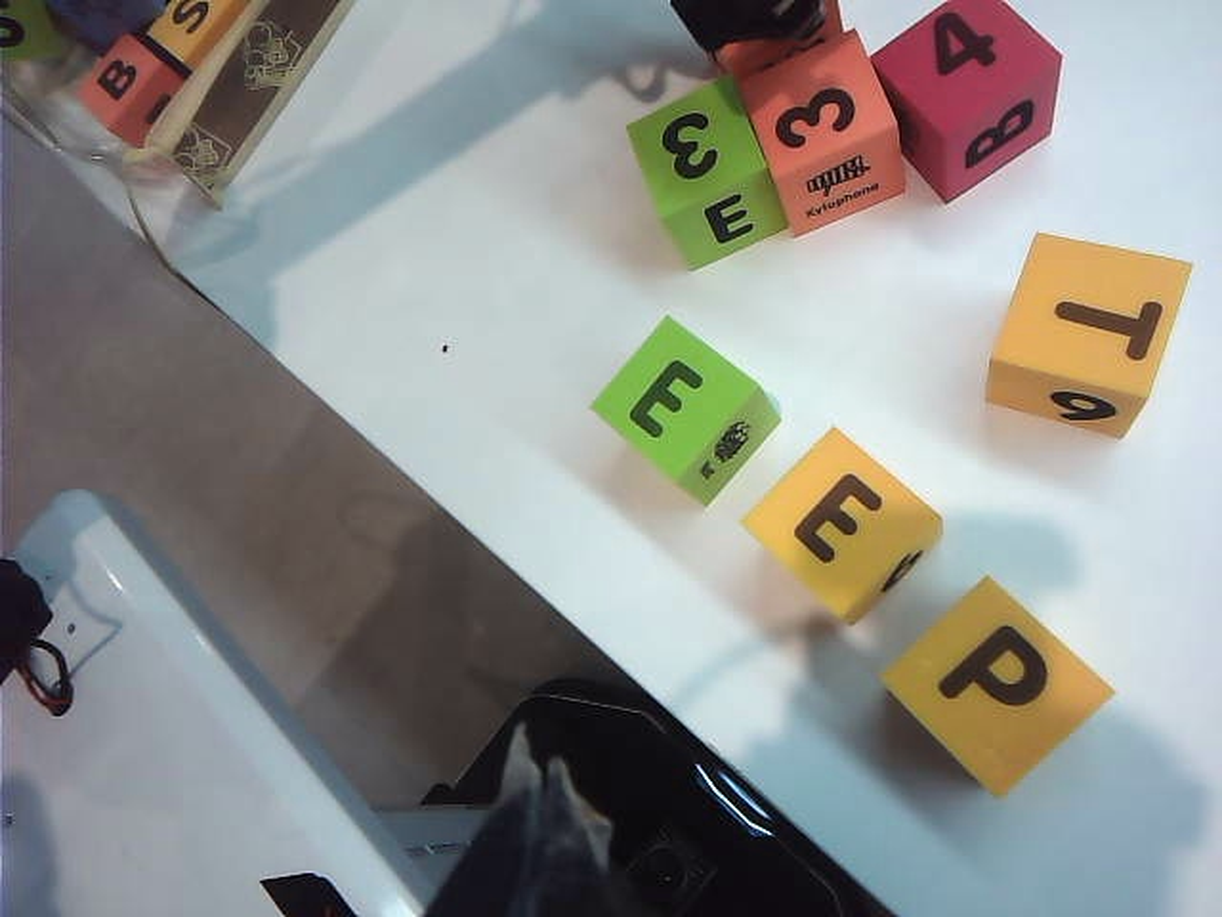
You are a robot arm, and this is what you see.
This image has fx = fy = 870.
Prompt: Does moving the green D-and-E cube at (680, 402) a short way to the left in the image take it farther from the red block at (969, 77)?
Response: yes

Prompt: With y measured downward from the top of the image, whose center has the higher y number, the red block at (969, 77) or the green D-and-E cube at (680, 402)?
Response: the green D-and-E cube

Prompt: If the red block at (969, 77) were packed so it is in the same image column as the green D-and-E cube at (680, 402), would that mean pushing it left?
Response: yes

